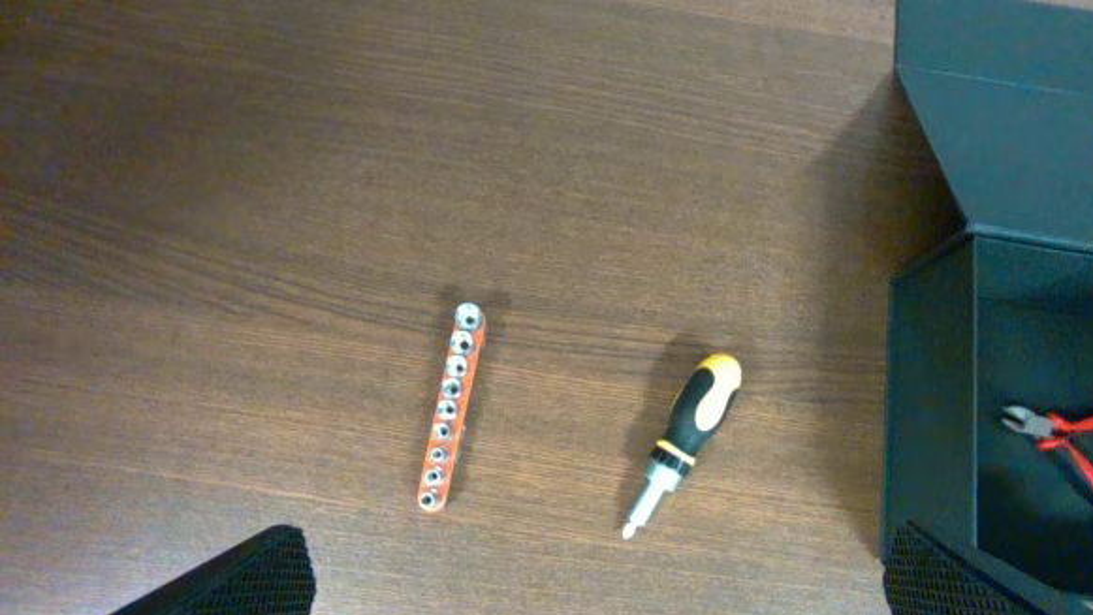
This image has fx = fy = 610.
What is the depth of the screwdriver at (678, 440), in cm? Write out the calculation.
Real span ~ 10.9 cm
Edge pixels: (629, 516), (733, 357)
Span in the image = sqrt((733 - 629)**2 + (516 - 357)**2) = 190 px
Depth = focal length * real span / span in the image = 610 * 10.9 / 190 = 35.0 cm
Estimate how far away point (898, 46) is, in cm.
45.0
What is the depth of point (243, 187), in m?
0.393
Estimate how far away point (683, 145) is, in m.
0.419
